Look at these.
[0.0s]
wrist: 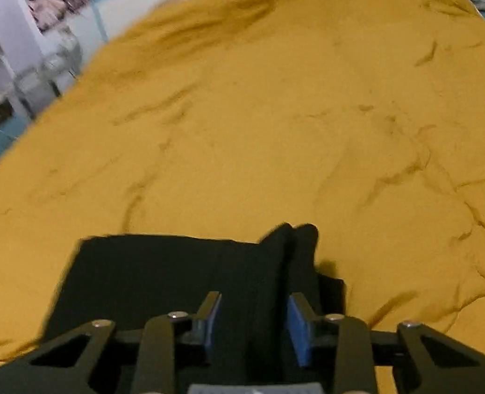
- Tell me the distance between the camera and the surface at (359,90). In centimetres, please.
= 57.1
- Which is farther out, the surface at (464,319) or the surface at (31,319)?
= surface at (31,319)
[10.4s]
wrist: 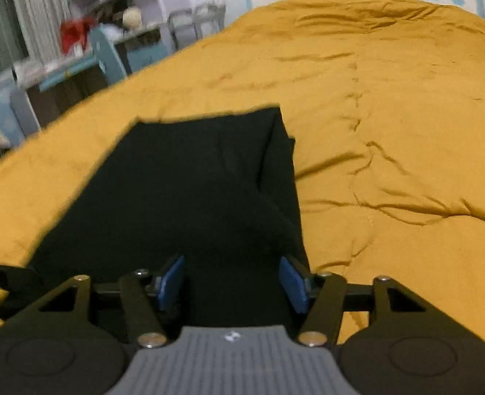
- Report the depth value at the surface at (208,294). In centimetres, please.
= 14.9
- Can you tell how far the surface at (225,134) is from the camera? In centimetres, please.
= 31.9
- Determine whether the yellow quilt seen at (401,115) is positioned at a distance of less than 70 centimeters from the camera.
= Yep
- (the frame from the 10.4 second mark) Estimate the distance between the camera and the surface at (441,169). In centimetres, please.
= 25.0
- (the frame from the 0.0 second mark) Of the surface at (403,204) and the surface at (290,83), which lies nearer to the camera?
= surface at (403,204)
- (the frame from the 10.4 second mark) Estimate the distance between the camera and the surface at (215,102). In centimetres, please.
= 51.8
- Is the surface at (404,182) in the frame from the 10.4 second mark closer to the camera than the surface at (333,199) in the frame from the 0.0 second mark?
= Yep
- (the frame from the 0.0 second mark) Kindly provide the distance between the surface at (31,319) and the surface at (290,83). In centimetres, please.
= 63.5
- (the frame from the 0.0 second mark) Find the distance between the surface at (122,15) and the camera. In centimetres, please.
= 178.2
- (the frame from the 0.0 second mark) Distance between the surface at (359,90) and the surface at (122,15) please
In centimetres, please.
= 174.9
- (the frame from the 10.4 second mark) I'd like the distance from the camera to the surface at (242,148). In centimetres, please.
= 28.8
